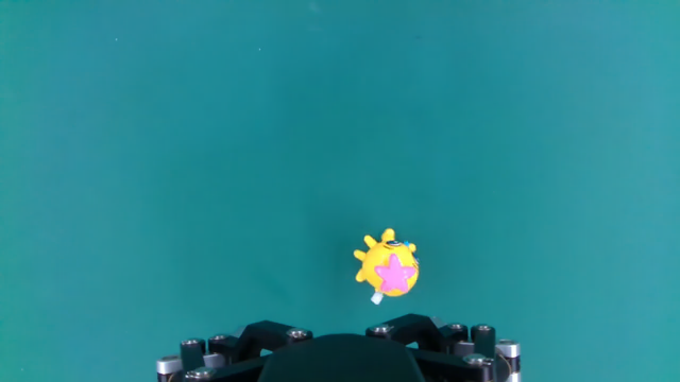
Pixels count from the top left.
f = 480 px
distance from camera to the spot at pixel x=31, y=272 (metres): 0.448
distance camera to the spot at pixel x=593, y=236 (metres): 0.454
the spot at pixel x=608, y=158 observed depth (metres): 0.452
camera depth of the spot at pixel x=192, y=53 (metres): 0.445
